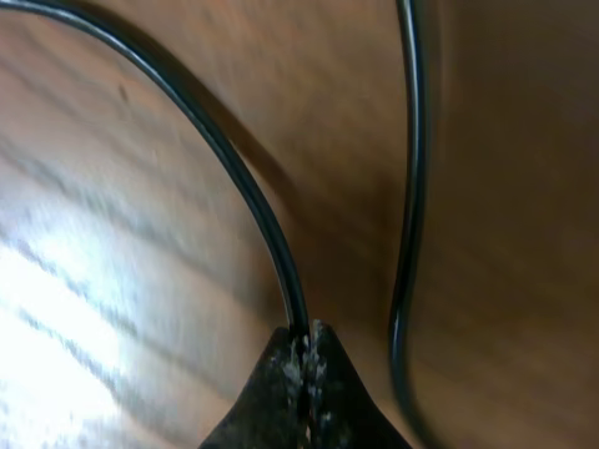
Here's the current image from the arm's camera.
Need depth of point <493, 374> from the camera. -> 0.122 metres.
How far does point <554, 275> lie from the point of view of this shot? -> 0.117 metres.
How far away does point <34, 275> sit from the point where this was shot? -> 0.101 metres.
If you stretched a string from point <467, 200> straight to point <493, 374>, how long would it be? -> 0.055 metres.
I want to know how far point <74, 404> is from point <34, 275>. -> 0.038 metres.
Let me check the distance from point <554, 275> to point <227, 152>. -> 0.098 metres.
